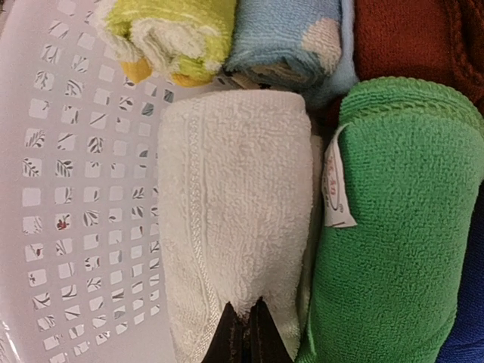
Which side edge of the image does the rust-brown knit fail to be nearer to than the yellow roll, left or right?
left
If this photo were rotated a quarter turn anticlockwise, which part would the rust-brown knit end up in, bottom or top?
top
